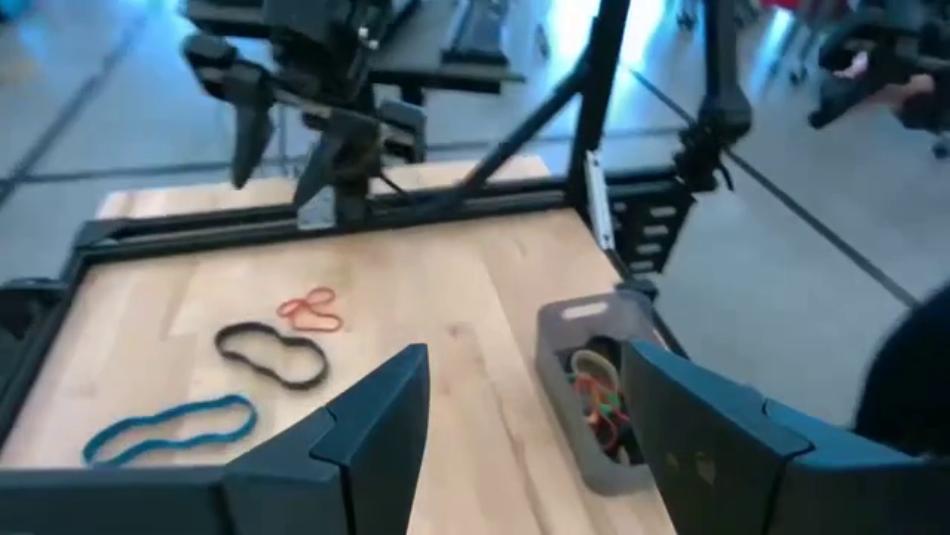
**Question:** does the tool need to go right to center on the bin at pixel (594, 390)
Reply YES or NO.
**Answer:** YES

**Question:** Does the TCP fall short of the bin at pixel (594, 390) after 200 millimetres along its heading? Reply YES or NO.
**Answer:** YES

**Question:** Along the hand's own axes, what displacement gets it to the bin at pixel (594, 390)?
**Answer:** 111 millimetres to the right / 235 millimetres down / 340 millimetres forward

